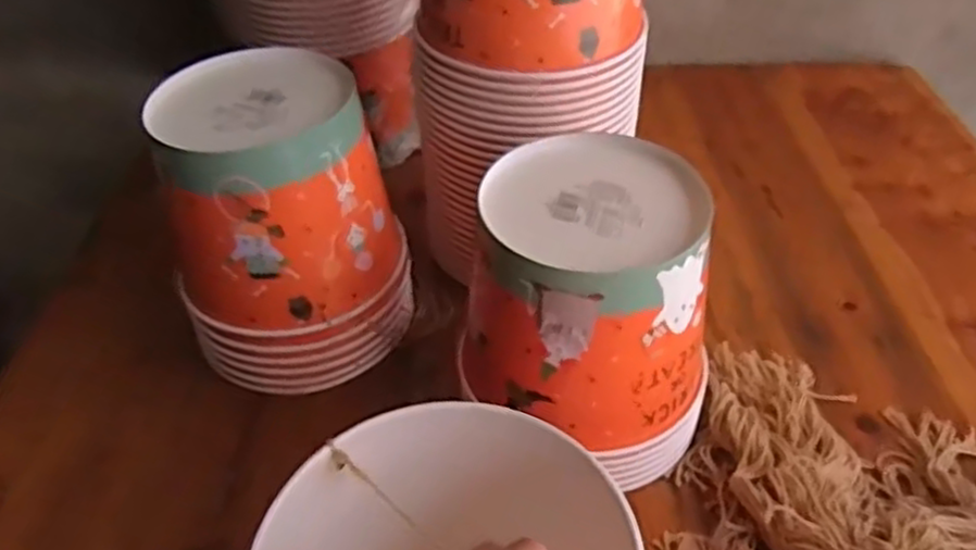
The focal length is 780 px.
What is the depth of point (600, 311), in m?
0.42
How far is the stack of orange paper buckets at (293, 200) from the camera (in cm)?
54.0
